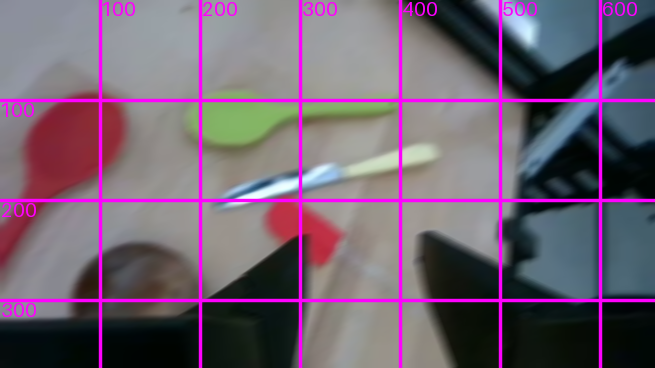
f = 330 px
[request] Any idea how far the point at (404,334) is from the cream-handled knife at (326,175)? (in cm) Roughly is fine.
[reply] ~14 centimeters
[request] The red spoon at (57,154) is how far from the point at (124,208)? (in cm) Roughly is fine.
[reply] ~5 centimeters
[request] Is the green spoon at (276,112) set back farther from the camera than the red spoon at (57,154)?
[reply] yes
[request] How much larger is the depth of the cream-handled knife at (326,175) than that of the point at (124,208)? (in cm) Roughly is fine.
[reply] ~7 centimeters
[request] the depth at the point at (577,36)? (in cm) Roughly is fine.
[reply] ~249 centimeters
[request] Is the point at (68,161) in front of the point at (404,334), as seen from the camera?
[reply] yes
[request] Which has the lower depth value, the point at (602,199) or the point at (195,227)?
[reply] the point at (195,227)
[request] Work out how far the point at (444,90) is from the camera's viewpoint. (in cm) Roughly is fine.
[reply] ~38 centimeters
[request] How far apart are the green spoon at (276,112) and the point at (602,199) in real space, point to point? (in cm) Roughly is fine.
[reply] ~55 centimeters
